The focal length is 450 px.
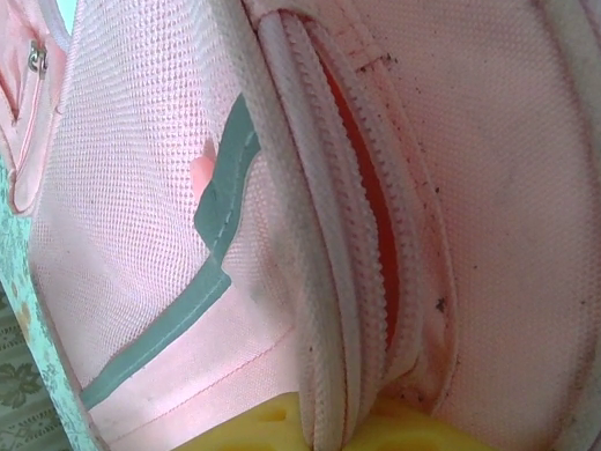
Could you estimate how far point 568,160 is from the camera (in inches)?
2.64

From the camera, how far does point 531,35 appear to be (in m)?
0.067

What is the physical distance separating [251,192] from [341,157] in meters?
0.016

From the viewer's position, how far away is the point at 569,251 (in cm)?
7.0

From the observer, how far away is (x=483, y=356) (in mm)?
79

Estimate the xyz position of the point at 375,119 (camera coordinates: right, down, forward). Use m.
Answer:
(0.012, -0.016, 0.070)

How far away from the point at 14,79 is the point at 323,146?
0.800ft

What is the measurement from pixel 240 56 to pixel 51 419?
77.2 centimetres

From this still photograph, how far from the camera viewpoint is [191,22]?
0.077 metres

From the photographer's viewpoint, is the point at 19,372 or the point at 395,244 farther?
the point at 19,372

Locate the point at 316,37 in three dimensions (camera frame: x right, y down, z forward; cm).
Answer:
(0.2, -2.9, 6.9)

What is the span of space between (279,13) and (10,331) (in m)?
0.800

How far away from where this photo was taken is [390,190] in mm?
71

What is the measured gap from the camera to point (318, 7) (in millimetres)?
71

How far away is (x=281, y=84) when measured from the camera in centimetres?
6.6

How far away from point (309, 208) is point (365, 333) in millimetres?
21

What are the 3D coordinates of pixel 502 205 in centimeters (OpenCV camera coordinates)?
(3.3, -0.3, 7.4)

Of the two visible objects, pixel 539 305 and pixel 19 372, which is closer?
pixel 539 305

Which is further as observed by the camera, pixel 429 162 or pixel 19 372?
pixel 19 372

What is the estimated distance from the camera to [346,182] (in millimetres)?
67
